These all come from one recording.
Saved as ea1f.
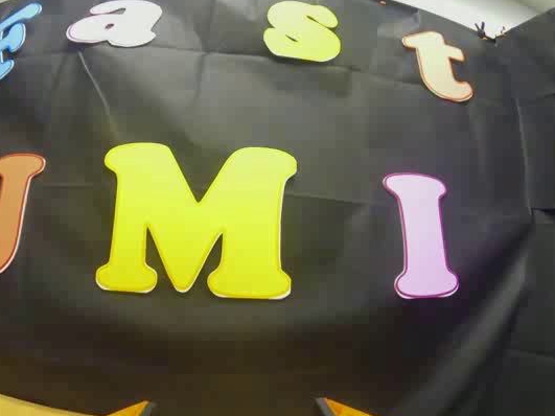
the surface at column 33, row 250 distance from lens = 49.8 cm
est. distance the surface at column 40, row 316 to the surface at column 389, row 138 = 84.1 cm
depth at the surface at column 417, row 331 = 65.9 cm
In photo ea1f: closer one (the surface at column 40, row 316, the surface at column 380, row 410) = the surface at column 40, row 316
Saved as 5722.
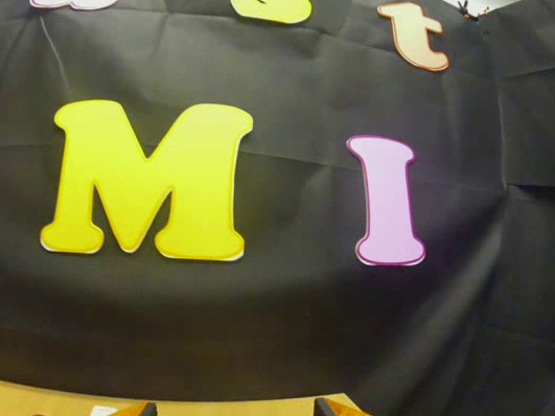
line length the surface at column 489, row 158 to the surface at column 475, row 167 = 8.2 cm
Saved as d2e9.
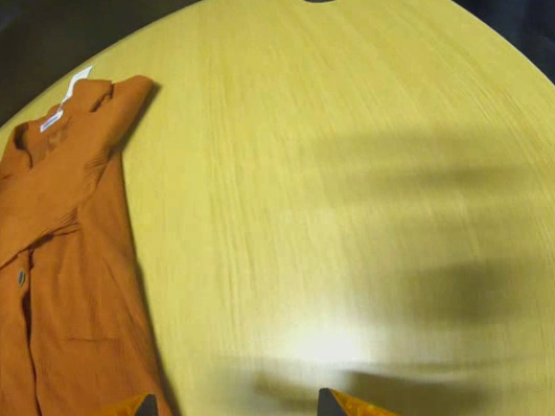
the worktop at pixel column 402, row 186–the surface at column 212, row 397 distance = 20.1 cm
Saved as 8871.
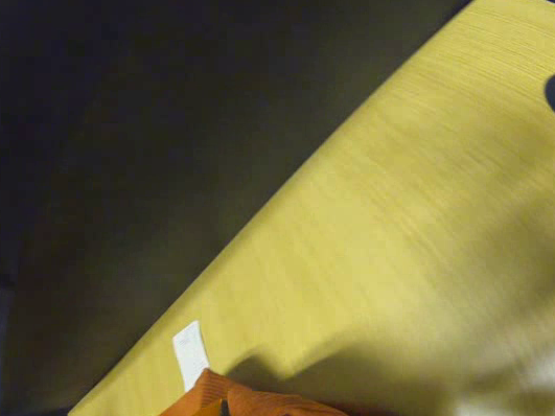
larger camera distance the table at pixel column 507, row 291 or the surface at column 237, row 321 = the surface at column 237, row 321
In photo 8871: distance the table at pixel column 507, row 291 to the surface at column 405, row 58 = 23.9 cm
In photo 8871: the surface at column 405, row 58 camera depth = 27.2 cm
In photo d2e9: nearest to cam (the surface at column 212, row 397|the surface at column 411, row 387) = the surface at column 411, row 387
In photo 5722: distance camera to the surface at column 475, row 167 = 76.8 cm
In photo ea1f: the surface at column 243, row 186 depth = 60.9 cm
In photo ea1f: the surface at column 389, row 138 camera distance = 73.1 cm
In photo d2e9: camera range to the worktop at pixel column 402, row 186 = 20.8 cm
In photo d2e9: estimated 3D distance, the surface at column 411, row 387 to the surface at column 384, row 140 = 18.1 cm
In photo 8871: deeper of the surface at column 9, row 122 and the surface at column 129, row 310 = the surface at column 129, row 310
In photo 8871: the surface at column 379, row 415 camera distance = 17.2 cm
